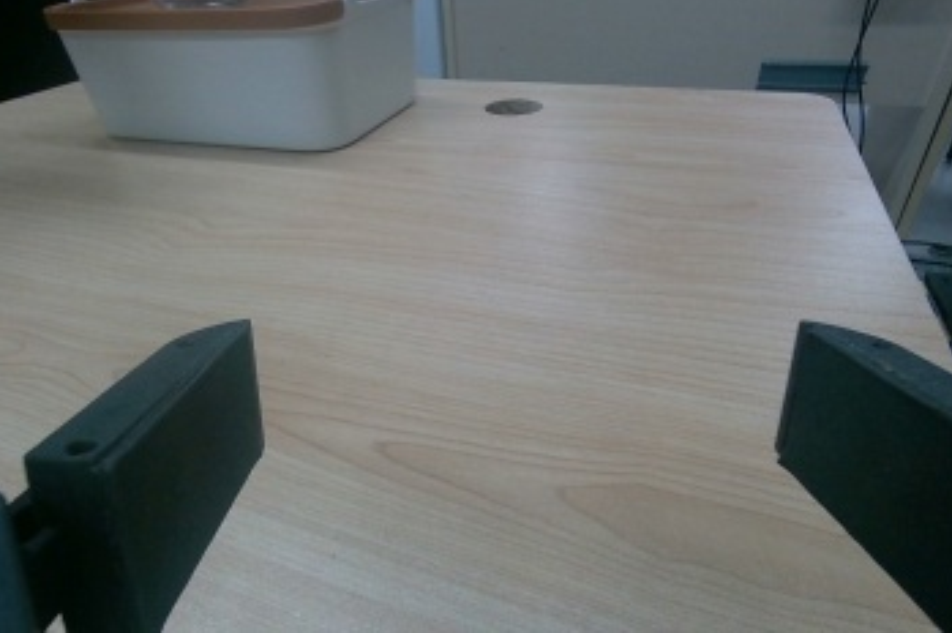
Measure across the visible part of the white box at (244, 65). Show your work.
True size ≈ 32.2 cm
Opposite edges: (72, 65), (413, 65)
Apparent size = 413 − 72 = 341 px
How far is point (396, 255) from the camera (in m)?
0.36
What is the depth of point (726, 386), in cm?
24.9
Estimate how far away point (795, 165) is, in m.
0.45
